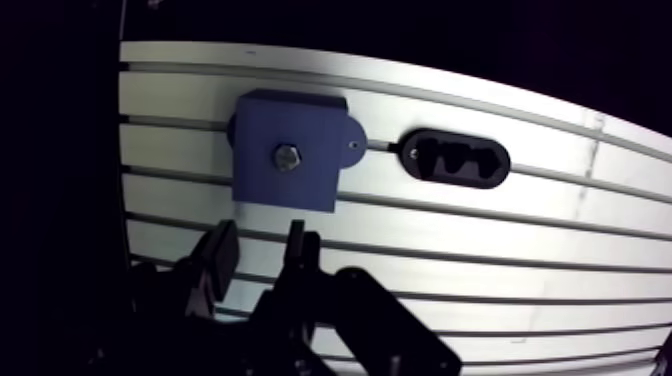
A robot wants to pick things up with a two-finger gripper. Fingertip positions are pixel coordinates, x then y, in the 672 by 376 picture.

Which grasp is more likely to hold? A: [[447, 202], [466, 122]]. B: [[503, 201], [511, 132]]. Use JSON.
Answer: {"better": "A", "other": "slips"}

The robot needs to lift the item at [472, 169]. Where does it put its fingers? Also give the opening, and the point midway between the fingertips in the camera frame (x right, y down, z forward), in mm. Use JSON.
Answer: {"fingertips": [[449, 194], [463, 130]], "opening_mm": 59, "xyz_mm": [108, -30, 321]}

